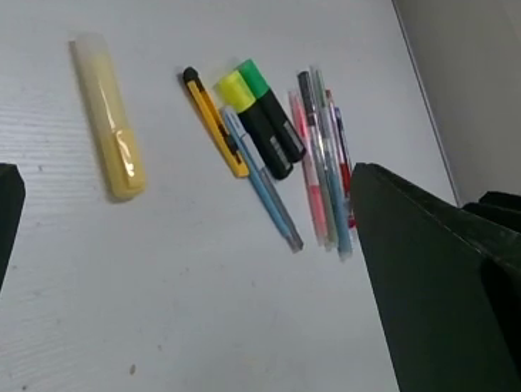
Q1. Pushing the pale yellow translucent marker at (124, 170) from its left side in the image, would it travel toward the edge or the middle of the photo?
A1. The middle.

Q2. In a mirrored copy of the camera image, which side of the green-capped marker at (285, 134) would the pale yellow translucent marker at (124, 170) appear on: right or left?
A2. Right.

